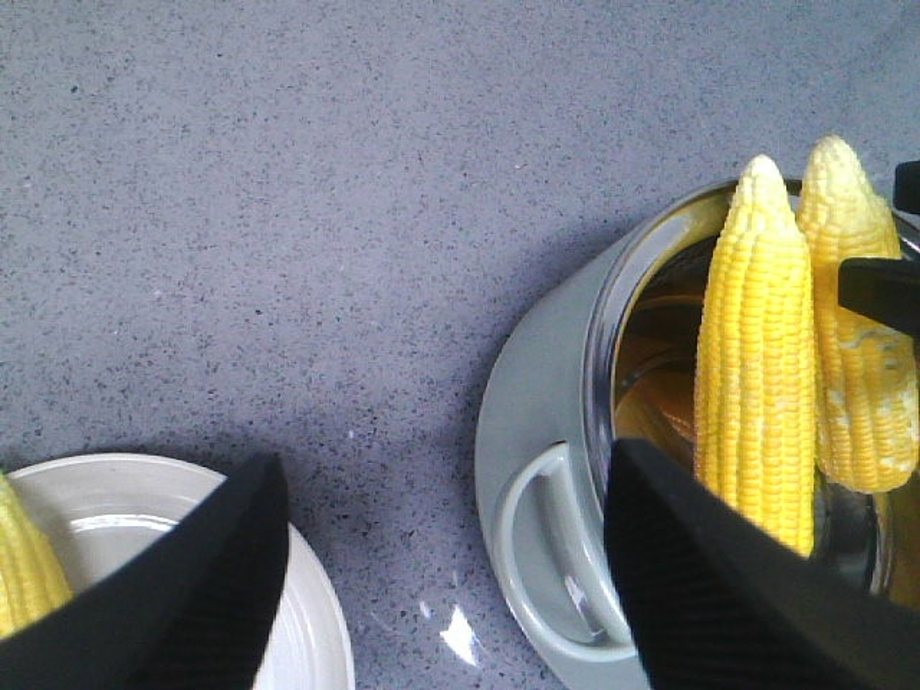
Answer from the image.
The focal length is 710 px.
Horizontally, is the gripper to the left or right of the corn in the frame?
left
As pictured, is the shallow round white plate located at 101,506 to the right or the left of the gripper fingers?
left
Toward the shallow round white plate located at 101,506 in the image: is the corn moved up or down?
down
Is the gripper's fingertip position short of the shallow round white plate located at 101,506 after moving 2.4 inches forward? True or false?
True
